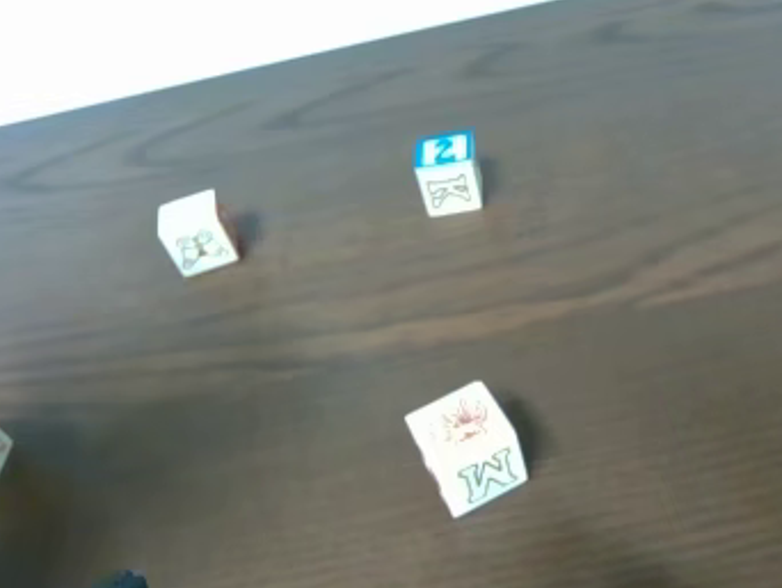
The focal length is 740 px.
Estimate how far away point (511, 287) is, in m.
0.34
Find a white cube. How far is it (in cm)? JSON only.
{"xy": [449, 175], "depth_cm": 37.2}
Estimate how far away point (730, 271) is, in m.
0.33
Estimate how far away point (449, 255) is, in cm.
36.5
